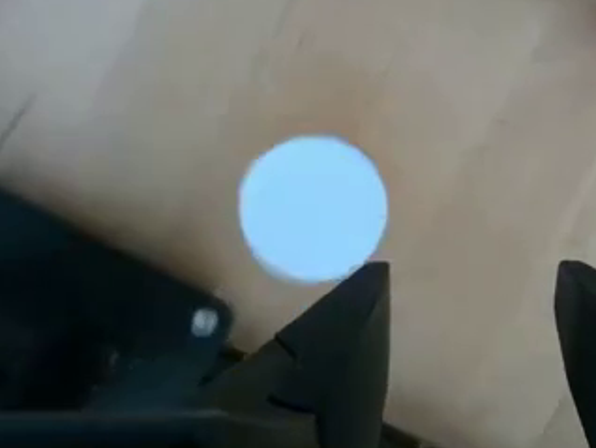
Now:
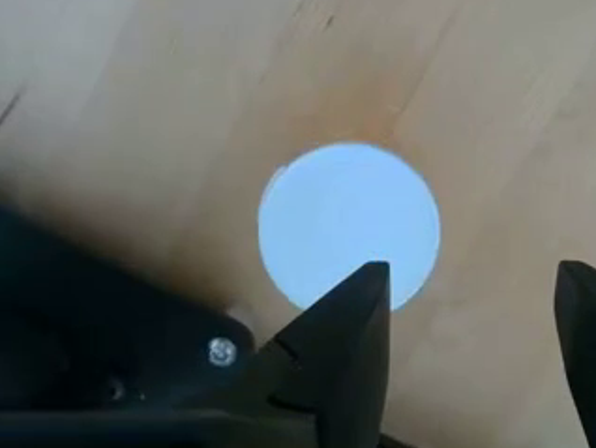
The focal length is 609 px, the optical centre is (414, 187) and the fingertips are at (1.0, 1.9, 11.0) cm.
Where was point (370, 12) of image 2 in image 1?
[336, 34]
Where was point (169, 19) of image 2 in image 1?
[163, 38]
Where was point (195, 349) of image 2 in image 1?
[180, 322]
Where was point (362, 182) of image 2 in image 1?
[326, 167]
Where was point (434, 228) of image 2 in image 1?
[384, 212]
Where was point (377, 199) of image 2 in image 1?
[338, 181]
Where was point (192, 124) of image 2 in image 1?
[181, 124]
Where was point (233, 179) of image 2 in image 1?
[217, 169]
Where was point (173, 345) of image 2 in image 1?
[160, 318]
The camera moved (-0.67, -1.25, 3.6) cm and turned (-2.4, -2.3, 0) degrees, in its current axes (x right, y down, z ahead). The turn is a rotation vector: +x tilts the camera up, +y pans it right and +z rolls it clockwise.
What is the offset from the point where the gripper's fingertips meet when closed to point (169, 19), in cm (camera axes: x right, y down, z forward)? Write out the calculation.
Match in image 1: (163, 38)
Lens distortion: small
Corrected for the turn = (163, 38) rotated by (2.4, 2.3, 0) degrees = (189, 13)
Parallax in x = 189 - 169 = 20 px
Pixels from centre = 189 - 414 = -225 px
Depth = (focal length × move right - pixels from centre × move ahead) / parallax = (609 × (-0.67) - (-225) × 3.6) / 20 = (-408.03 - (-810)) / 20 = 401.97 / 20 = 20.1 cm
Right of the camera = (x - centre x) × depth / focal length = (169 - 414) × 20.1 / 609 = -8.1 cm
Down from the camera = (y - centre y) × depth / focal length = (19 - 187) × 20.1 / 609 = -5.5 cm
From the fingertips = (right, down, depth) - fingertips = (-8.1, -5.5, 20.1) - (1.0, 1.9, 11.0) = (-9.1, -7.4, 9.1) cm
Between the fingers? no
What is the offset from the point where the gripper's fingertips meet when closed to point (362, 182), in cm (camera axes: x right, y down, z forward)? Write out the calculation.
Match in image 1: (326, 167)
Lens distortion: small
Corrected for the turn = (326, 167) rotated by (2.4, 2.3, 0) degrees = (351, 142)
Parallax in y = 142 - 182 = -40 px
Pixels from centre = 142 - 187 = -45 px
Depth = (focal length × move down - pixels from centre × move ahead) / parallax = (609 × (-1.25) - (-45) × 3.6) / (-40) = (-761.25 - (-162)) / (-40) = -599.25 / (-40) = 15.0 cm
Right of the camera = (x - centre x) × depth / focal length = (362 - 414) × 15.0 / 609 = -1.3 cm
Down from the camera = (y - centre y) × depth / focal length = (182 - 187) × 15.0 / 609 = -0.1 cm
From the fingertips = (right, down, depth) - fingertips = (-1.3, -0.1, 15.0) - (1.0, 1.9, 11.0) = (-2.3, -2.0, 4.0) cm
Between the fingers? no
